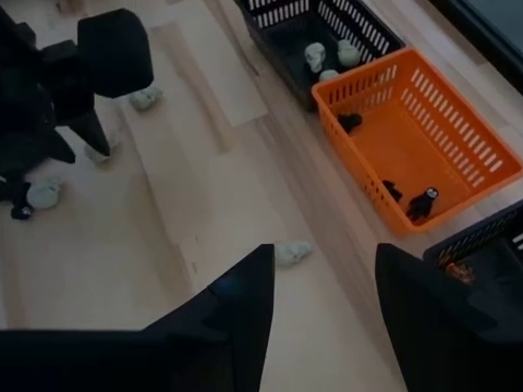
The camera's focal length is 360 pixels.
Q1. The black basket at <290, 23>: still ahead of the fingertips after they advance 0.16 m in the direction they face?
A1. Yes.

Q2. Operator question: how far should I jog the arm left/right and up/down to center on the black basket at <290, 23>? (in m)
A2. 0.010 m to the left; 0.103 m up.

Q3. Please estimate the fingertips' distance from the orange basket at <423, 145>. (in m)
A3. 0.278 m.

